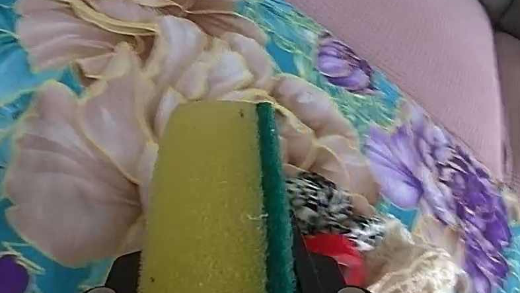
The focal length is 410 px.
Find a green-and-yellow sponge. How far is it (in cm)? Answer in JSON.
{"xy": [216, 292], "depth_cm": 7.0}
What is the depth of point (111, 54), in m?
0.275
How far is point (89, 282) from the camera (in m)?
0.196
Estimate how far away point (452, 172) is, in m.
0.341
